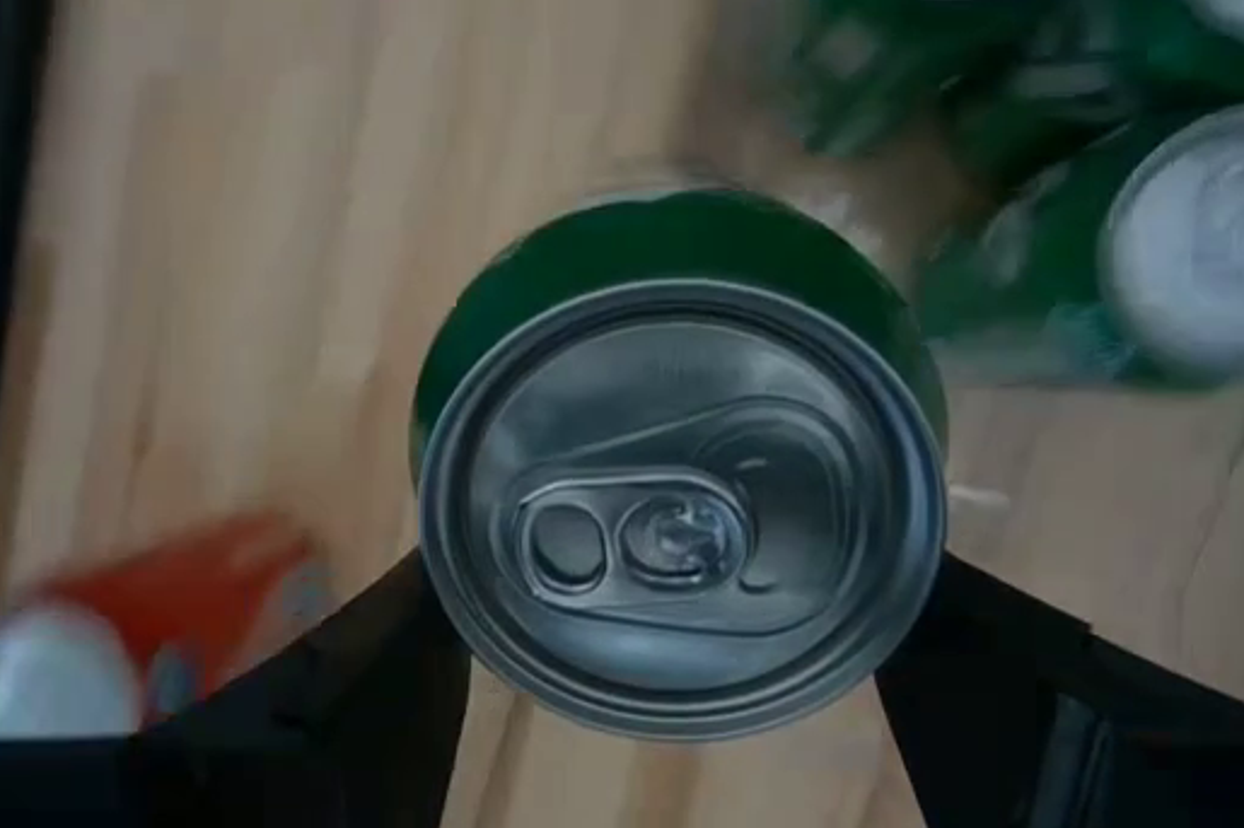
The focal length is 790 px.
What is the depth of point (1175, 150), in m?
0.156
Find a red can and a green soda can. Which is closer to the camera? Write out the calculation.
Red can: pixel (141, 628), depth ≈ 22.0 cm
Green soda can: pixel (1148, 276), depth ≈ 15.8 cm
Comparison: 15.8 < 22.0
Answer: green soda can
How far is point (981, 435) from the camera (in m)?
0.294
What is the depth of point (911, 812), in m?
0.310
